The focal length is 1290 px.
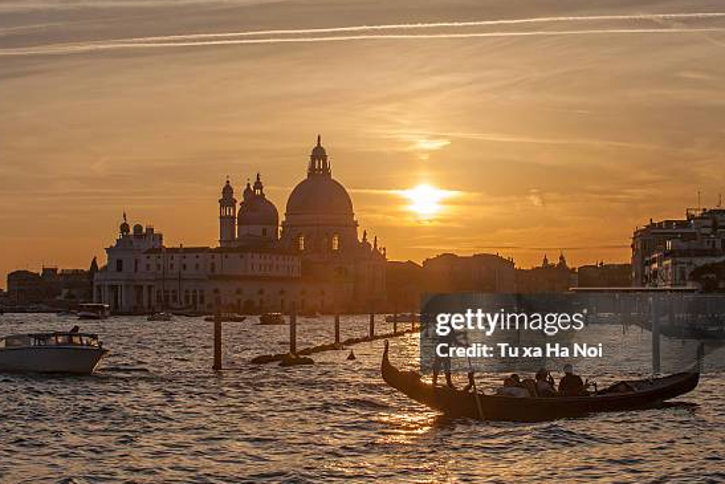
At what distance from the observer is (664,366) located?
59792mm

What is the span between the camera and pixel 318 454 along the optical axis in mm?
26770

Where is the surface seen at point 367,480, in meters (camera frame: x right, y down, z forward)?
(0.10, 4.35, 23.48)

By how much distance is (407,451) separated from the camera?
27.3 meters

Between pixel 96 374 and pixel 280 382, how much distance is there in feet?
27.5

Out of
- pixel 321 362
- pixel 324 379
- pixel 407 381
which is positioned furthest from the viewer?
pixel 321 362

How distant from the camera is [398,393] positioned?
40.7 m

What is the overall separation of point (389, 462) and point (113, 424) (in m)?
9.46

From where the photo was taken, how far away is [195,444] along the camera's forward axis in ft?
93.2

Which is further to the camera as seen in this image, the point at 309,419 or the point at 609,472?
the point at 309,419

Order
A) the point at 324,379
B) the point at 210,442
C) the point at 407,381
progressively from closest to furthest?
the point at 210,442 → the point at 407,381 → the point at 324,379

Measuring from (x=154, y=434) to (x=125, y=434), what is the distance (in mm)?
693

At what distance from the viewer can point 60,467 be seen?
25.2 meters

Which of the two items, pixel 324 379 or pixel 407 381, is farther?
pixel 324 379

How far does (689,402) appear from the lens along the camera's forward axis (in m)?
38.5

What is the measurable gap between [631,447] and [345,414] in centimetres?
895

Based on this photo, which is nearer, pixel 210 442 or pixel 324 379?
pixel 210 442

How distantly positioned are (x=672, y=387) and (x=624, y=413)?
217cm

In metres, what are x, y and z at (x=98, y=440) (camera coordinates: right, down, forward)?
(-6.00, 4.52, 29.23)

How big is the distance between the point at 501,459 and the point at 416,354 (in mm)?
45824

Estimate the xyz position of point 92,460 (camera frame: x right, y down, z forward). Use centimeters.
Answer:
(-548, 444, 2608)

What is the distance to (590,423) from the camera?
106ft

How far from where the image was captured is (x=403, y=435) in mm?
29902
